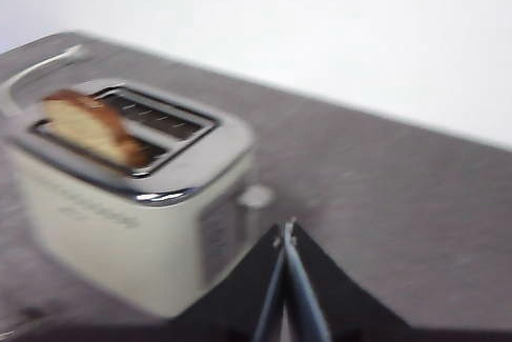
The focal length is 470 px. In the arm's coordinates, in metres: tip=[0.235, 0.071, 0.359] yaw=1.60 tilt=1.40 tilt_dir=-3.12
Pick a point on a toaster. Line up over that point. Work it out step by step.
Toaster: pixel (124, 193)
Going straight down, the gripper lands: below the image
Gap right in the image ~ -0.127 m
Gap up in the image ~ 0.239 m
Image right, in the arm's axes = (cos(yaw), sin(yaw)) = (cos(1.60), sin(1.60)) = (-0.029, 1.000)
Image up, in the arm's axes = (-sin(yaw), cos(yaw)) = (-1.000, -0.029)
Move = gap right * image right + gap up * image up = -0.127 * (-0.029, 1.000) + 0.239 * (-1.000, -0.029) = (-0.235, -0.134) m
Goal = tip + move = (0.235, 0.071) + (-0.235, -0.134) = (0.000, -0.063) m
Distance to move = sqrt((-0.235)**2 + (-0.134)**2) = 0.271 m
Lined up to begin with (within 0.02 m)? 0.271 >= 0.02, so no
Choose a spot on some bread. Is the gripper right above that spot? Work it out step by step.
Bread: pixel (90, 128)
Going straight down, the gripper lands: below the image
Gap right in the image ~ -0.170 m
Gap up in the image ~ 0.290 m
Image right, in the arm's axes = (cos(yaw), sin(yaw)) = (cos(1.60), sin(1.60)) = (-0.029, 1.000)
Image up, in the arm's axes = (-sin(yaw), cos(yaw)) = (-1.000, -0.029)
Move = gap right * image right + gap up * image up = -0.170 * (-0.029, 1.000) + 0.290 * (-1.000, -0.029) = (-0.285, -0.178) m
Goal = tip + move = (0.235, 0.071) + (-0.285, -0.178) = (-0.050, -0.107) m
Distance to move = sqrt((-0.285)**2 + (-0.178)**2) = 0.336 m
Lined up (within 0.02 m)? 0.336 >= 0.02, so no
